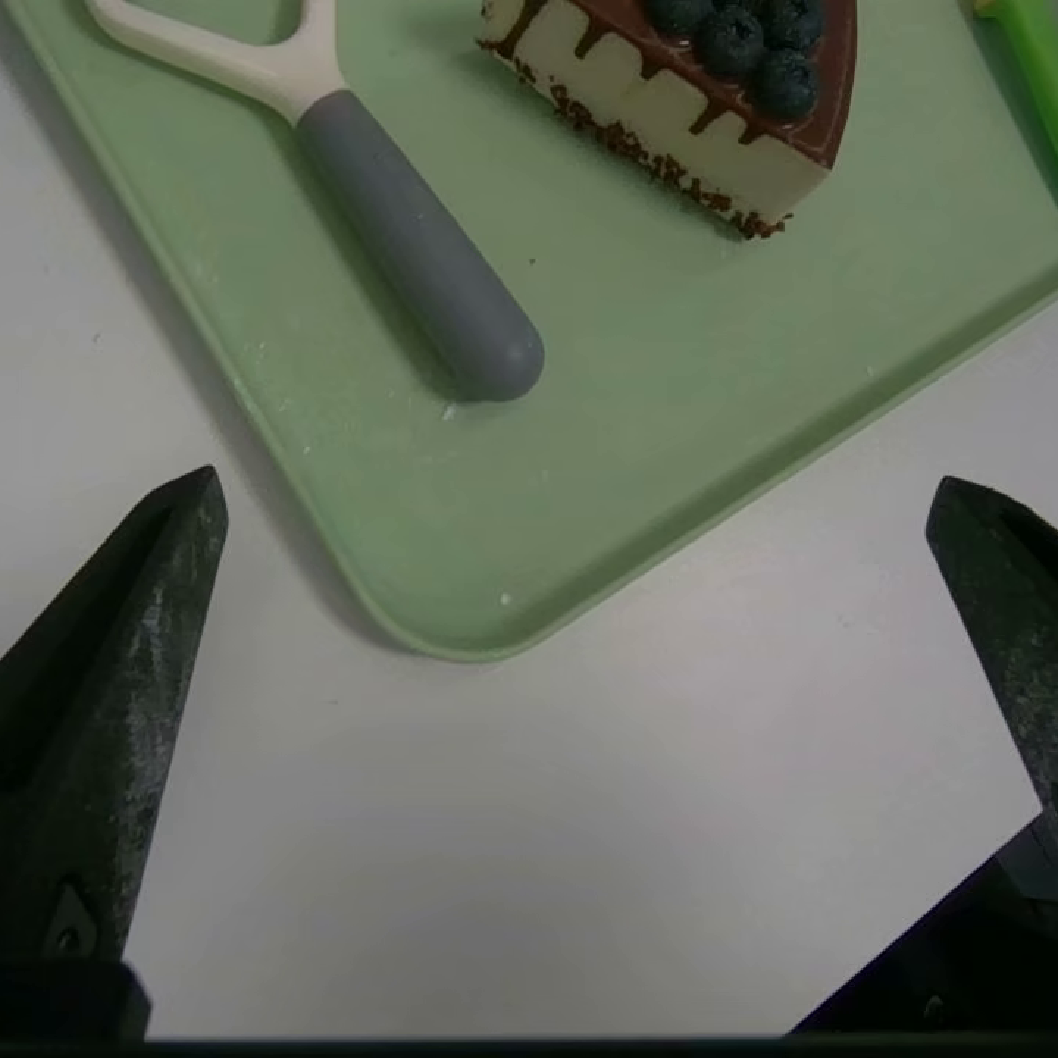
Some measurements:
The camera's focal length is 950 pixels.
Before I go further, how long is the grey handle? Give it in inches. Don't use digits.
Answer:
three inches
